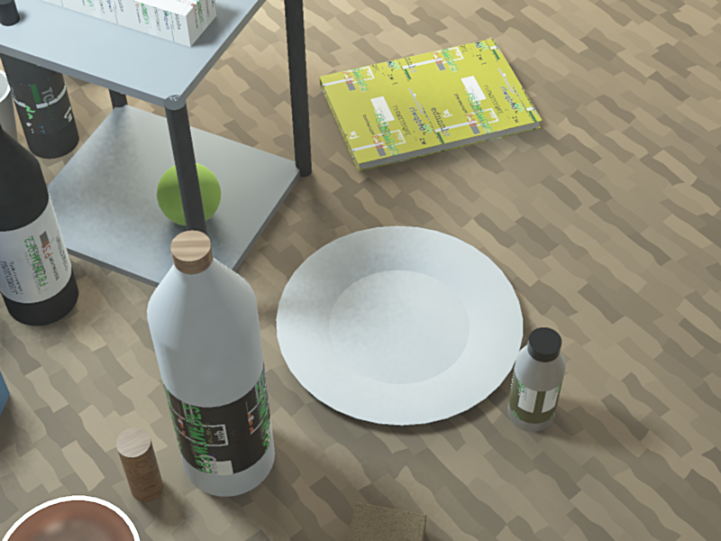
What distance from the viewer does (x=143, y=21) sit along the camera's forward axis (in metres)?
1.06

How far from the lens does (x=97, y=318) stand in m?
1.24

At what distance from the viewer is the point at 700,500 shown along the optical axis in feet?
3.61

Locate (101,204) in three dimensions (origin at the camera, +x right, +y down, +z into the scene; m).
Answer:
(-0.289, -0.074, 1.321)

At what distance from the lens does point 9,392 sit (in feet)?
3.86

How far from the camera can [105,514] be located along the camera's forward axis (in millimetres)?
1063

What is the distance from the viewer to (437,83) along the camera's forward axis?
1.44m

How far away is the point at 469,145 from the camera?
139.1 cm

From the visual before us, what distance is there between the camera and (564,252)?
1288 mm

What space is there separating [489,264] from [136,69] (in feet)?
1.42

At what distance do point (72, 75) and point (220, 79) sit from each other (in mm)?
427

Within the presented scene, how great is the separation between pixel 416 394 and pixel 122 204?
0.41 meters

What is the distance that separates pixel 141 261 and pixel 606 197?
52.1cm

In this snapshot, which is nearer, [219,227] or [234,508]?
[234,508]

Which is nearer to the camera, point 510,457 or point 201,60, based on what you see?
point 201,60

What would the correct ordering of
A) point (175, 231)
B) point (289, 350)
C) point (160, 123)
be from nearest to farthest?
1. point (289, 350)
2. point (175, 231)
3. point (160, 123)

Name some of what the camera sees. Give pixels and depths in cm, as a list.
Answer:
- bottle [213,369]: 94.3 cm

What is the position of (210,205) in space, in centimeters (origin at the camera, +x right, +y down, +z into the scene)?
(-16.0, -7.0, 126.8)
